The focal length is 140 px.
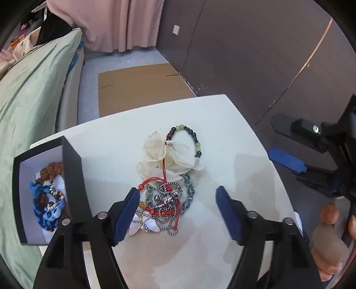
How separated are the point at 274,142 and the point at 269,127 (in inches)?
2.94

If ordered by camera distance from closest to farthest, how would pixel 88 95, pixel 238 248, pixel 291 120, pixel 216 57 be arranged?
pixel 291 120 → pixel 238 248 → pixel 216 57 → pixel 88 95

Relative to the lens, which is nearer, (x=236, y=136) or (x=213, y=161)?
(x=213, y=161)

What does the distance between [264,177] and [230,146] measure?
0.294 feet

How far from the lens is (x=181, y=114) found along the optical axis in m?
0.24

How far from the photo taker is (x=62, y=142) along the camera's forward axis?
11.1 cm

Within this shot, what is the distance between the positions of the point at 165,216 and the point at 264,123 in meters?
0.62

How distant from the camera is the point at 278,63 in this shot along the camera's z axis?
0.36 metres

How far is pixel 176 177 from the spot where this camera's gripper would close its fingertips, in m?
0.05

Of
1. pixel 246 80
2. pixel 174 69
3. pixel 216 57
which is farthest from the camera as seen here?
pixel 174 69

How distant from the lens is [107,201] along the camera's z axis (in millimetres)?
151

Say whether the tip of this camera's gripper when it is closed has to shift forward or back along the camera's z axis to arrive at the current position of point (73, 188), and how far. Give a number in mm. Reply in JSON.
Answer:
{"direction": "back", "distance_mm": 20}

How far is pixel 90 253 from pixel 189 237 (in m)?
0.14

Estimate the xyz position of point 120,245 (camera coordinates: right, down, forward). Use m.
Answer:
(-0.071, 0.115, 0.129)

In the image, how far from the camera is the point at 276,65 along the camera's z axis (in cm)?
37.4

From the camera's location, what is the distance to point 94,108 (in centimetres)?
74.2

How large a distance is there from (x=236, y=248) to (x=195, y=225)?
79mm

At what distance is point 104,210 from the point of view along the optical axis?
0.475ft

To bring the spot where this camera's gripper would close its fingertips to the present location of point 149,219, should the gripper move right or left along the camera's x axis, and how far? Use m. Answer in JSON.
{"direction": "left", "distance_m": 0.035}

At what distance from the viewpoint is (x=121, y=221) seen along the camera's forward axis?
7.1cm

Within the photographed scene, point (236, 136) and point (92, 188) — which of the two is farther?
point (236, 136)

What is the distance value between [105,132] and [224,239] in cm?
24.0

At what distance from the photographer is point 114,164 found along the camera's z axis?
176mm

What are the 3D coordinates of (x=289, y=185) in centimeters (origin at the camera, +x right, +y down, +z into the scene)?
(54.3, 16.2, 48.5)

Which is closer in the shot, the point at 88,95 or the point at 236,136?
the point at 236,136

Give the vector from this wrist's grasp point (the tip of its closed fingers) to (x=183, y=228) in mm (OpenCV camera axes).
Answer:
(7, 63, 26)

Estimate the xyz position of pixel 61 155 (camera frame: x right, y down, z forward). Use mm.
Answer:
(-150, 4, 128)
